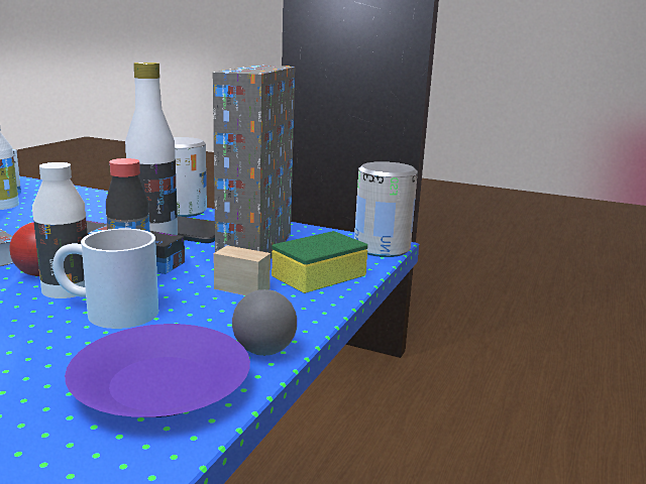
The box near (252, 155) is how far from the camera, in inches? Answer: 27.2
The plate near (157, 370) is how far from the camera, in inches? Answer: 20.1
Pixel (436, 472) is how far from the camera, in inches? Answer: 70.3
